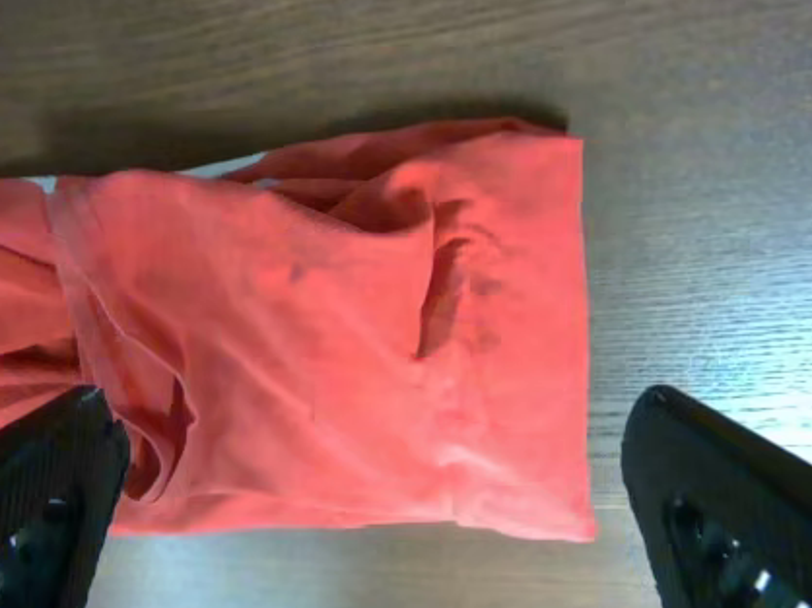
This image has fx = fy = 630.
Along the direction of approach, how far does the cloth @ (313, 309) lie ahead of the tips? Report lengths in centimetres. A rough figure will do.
Approximately 12 centimetres

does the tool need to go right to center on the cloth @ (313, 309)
No

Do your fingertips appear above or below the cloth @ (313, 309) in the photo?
Below

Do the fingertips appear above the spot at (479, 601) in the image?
Yes

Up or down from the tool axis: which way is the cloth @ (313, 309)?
Down

